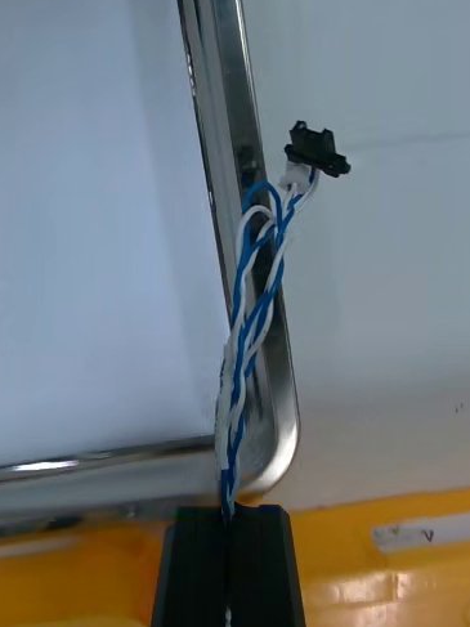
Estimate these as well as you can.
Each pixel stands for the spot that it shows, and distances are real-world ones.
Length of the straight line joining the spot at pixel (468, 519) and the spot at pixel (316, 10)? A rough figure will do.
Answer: around 25 cm
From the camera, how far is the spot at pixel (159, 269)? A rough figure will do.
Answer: around 24 cm
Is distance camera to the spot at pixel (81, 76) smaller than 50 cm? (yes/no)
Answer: yes
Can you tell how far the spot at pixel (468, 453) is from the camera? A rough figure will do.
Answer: around 27 cm
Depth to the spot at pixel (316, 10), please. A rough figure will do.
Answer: around 21 cm
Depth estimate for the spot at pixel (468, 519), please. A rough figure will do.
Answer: around 25 cm
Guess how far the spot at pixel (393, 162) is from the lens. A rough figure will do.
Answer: around 23 cm
